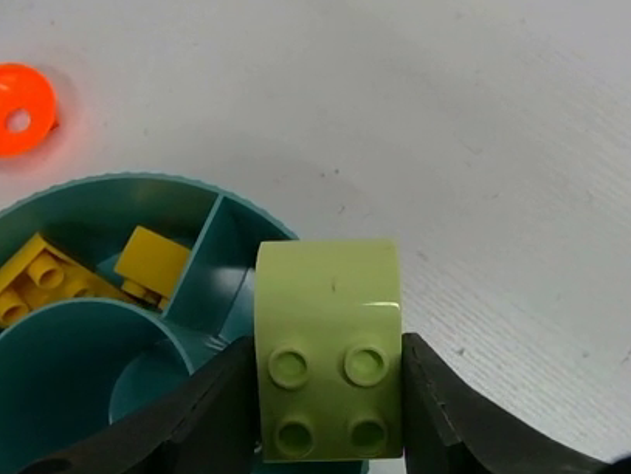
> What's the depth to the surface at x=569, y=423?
25.4 cm
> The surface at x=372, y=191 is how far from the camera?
28.8 cm
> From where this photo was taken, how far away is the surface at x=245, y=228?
20.1 cm
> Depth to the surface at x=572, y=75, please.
29.7 cm
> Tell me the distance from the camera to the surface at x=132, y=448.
8.2 cm
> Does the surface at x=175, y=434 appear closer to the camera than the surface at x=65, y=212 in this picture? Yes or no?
Yes
